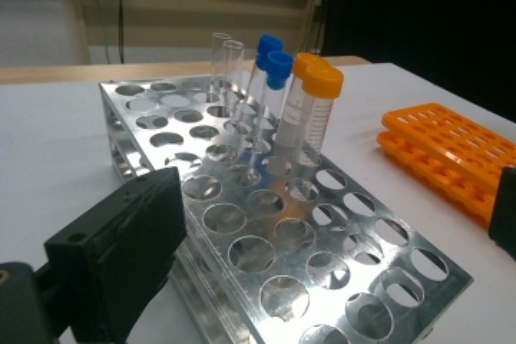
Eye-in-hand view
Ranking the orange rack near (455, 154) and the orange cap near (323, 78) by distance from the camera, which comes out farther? The orange rack is further away.
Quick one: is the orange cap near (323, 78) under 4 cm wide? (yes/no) yes
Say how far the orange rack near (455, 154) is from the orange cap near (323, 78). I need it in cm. The distance is about 21.2 cm.
